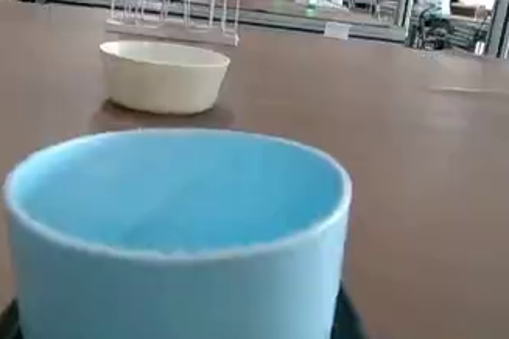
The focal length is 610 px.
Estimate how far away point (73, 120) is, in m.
0.465
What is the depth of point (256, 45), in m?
1.042
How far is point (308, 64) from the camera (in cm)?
91.0
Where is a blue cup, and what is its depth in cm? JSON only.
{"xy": [173, 332], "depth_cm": 9.8}
